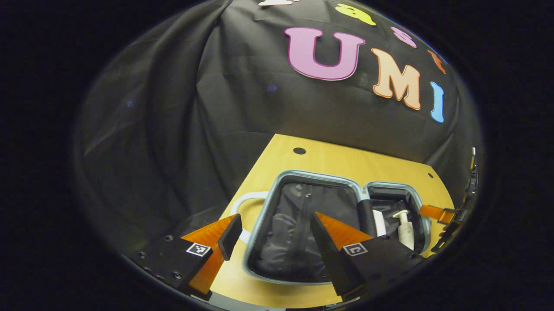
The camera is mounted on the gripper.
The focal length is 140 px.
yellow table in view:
yes
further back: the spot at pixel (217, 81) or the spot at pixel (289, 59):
the spot at pixel (217, 81)
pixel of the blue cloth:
no blue cloth visible
